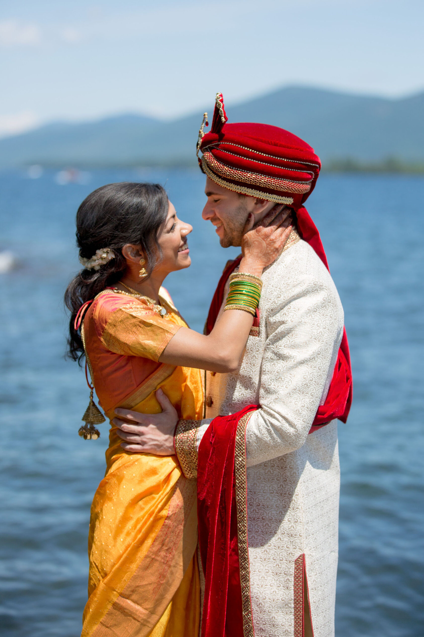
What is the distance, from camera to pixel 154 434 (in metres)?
2.25

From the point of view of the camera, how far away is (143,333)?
2.14 meters

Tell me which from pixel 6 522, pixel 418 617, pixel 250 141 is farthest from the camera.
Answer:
pixel 6 522

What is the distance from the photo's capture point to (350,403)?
2520 millimetres

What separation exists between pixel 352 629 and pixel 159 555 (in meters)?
2.60

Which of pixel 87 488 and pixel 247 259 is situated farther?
pixel 87 488

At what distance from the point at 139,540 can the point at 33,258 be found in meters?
19.6

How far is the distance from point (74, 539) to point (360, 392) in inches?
193

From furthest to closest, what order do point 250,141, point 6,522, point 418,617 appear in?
point 6,522 > point 418,617 > point 250,141

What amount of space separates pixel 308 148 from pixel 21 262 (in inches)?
737

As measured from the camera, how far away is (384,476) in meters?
6.27

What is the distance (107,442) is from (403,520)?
315cm

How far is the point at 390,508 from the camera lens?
5.68 meters

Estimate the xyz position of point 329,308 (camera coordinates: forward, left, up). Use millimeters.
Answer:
(2125, -392, 34)

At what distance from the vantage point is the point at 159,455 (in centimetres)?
228

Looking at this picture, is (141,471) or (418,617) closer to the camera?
(141,471)

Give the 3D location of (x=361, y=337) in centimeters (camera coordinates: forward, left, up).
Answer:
(1201, -282, -35)

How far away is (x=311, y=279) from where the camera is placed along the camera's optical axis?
211 cm

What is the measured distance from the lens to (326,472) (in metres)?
2.36

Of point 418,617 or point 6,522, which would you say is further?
point 6,522

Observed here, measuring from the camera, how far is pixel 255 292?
2113 millimetres

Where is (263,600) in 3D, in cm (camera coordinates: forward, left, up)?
(221, -18, -98)

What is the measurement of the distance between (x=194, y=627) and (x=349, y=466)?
447cm
